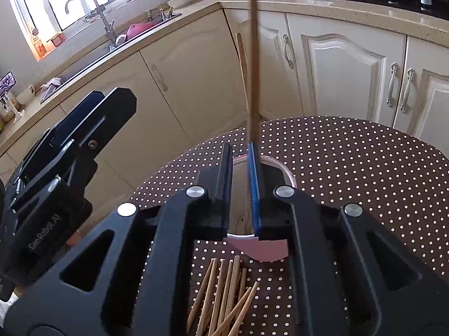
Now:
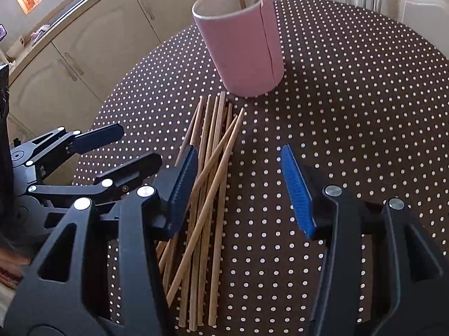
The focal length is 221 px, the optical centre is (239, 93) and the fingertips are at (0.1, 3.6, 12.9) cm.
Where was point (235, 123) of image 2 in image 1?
[247, 296]
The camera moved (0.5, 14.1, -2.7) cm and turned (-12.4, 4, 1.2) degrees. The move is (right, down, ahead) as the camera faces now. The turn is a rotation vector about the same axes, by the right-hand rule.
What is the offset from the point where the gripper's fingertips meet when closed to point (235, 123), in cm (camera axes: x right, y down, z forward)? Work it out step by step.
In image 1: (247, 296)
Lens distortion: too large to triangulate
Depth by eye ~ 22.9 cm
Right of the camera = (x - centre x) * depth / focal length = (235 - 239) * 22.9 / 221 = -0.4 cm
Down from the camera = (y - centre y) * depth / focal length = (123 - 93) * 22.9 / 221 = 3.1 cm
From the fingertips = (right, down, depth) - fingertips = (-0.4, 3.1, 22.9) - (0.1, 3.6, 12.9) = (-0.5, -0.5, 10.0) cm
If I closed now, would that point be between the fingertips? no
